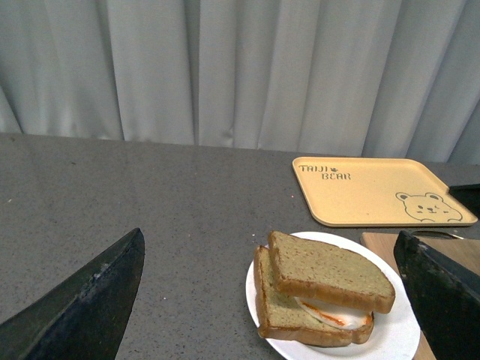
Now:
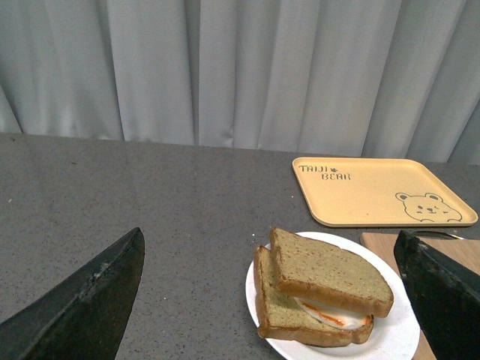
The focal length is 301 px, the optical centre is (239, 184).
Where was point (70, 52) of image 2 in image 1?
[69, 51]
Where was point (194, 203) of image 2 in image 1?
[194, 203]
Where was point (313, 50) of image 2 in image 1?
[313, 50]
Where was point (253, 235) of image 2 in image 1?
[253, 235]
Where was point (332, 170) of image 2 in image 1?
[332, 170]
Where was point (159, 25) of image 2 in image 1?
[159, 25]
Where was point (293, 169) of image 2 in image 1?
[293, 169]
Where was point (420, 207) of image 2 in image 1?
[420, 207]
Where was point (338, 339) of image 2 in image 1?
[339, 339]
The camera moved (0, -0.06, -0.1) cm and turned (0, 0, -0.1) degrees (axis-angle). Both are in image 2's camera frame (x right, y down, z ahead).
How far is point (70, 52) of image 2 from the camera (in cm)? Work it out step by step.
Match in image 1: (69, 51)
Lens distortion: small
With the camera's turn undone = (69, 51) rotated by (0, 0, 0.1) degrees = (69, 51)
Parallax in x = 69 - 70 = -1 px, too small to triangulate
Depth by eye: about 61.5 cm
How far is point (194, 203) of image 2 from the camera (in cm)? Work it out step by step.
Match in image 1: (194, 203)
Lens distortion: small
With the camera's turn undone = (194, 203) rotated by (0, 0, 0.1) degrees = (194, 203)
Parallax in x = 194 - 194 = 0 px, too small to triangulate
Depth by eye: about 54.4 cm
